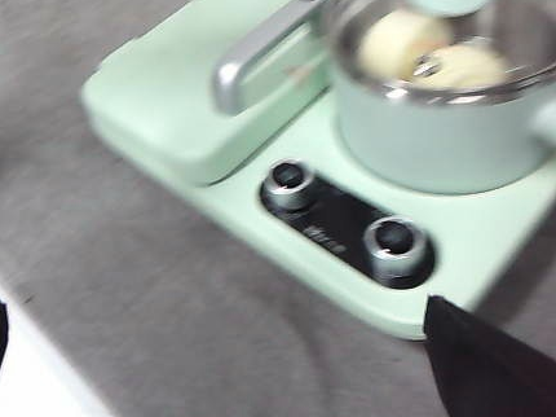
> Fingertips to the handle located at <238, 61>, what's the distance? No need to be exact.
13in.
